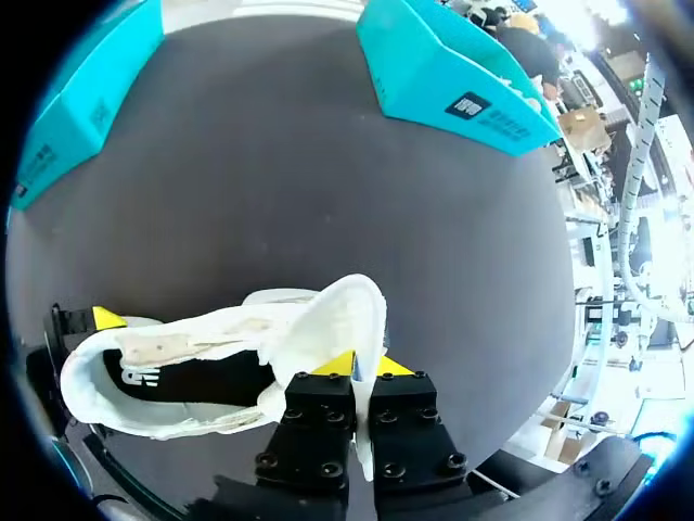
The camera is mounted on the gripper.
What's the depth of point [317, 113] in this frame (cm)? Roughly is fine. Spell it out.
twenty-three centimetres

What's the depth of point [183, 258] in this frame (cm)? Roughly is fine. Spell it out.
seventeen centimetres

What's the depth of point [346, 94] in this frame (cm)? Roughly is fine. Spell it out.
twenty-five centimetres

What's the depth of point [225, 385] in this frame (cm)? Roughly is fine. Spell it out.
fifteen centimetres

